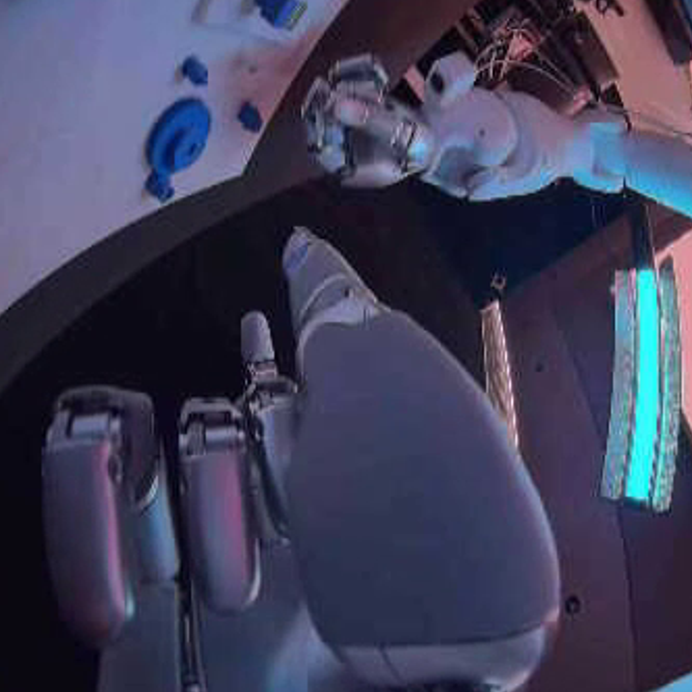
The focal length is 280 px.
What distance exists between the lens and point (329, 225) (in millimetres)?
1418

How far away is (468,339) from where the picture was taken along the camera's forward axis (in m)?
2.146

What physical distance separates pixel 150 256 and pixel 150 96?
0.207 m

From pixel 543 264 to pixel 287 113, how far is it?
294.6 cm

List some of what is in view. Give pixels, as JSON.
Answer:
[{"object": "black counter", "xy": [32, 414]}]

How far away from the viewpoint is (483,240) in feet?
8.063

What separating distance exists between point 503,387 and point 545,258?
1356 millimetres

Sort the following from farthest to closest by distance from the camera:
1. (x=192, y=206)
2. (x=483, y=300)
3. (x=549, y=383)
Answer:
1. (x=483, y=300)
2. (x=549, y=383)
3. (x=192, y=206)

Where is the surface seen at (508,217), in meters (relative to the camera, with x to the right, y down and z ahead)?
(1.547, -1.004, 2.341)

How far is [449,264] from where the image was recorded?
2.471 m

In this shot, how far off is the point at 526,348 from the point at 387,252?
1.273 m

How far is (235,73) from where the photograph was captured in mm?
191

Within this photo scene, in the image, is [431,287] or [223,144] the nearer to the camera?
[223,144]

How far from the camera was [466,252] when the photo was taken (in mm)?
2523

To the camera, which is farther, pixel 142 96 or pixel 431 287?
pixel 431 287

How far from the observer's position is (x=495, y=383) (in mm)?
1952

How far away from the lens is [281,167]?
0.473m

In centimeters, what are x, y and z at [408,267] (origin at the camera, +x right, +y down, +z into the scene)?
(42.4, -43.2, 186.0)
